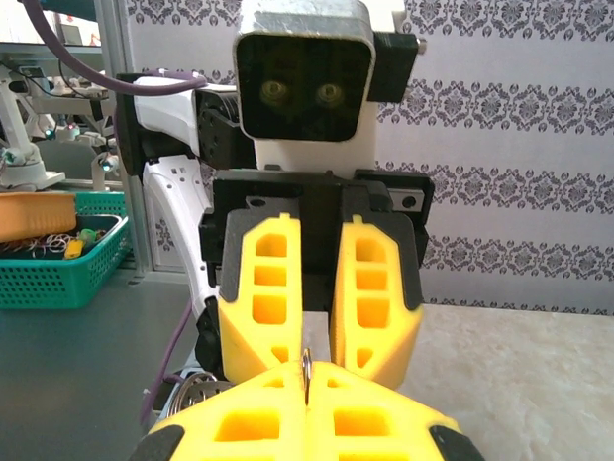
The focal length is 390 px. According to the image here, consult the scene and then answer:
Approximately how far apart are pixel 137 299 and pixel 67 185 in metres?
0.719

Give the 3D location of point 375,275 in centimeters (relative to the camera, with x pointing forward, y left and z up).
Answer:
(12.8, -2.3, -1.5)

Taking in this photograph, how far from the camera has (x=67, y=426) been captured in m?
0.436

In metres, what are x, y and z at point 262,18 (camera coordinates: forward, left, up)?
(0.115, 0.013, 0.063)

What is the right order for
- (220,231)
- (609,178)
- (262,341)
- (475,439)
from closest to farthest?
1. (262,341)
2. (220,231)
3. (475,439)
4. (609,178)

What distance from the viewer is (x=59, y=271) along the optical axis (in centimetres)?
58.3

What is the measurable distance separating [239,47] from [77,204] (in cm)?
90.5

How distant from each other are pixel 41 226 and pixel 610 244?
0.987m

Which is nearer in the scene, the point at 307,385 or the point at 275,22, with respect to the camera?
the point at 307,385

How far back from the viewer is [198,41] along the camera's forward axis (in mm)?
618

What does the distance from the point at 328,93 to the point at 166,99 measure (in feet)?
0.968

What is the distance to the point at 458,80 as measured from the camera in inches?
24.28

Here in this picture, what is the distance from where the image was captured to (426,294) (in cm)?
77.2

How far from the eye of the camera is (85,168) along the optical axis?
123.8cm

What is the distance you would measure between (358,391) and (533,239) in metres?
0.756

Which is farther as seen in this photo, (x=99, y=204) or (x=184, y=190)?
(x=99, y=204)

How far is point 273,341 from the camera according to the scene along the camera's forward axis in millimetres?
109

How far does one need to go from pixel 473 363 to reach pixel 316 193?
51.3 centimetres

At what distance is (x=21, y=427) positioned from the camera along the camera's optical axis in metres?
0.433

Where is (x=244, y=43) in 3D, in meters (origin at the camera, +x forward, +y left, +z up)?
(0.116, 0.019, 0.056)

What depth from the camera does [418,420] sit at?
64mm

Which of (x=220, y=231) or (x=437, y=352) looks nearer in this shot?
(x=220, y=231)

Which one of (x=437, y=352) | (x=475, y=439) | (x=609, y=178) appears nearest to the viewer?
(x=475, y=439)
